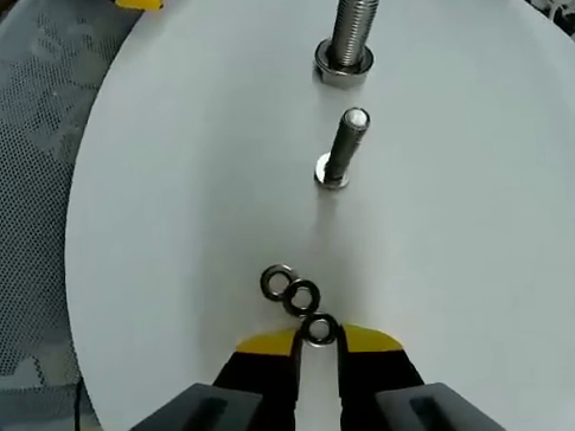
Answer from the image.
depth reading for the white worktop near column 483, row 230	0.12 m
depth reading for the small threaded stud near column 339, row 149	0.09 m
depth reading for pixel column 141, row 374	0.12 m
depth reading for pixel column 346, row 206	0.13 m
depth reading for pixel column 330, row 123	0.14 m
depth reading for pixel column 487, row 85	0.14 m
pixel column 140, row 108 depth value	0.15 m
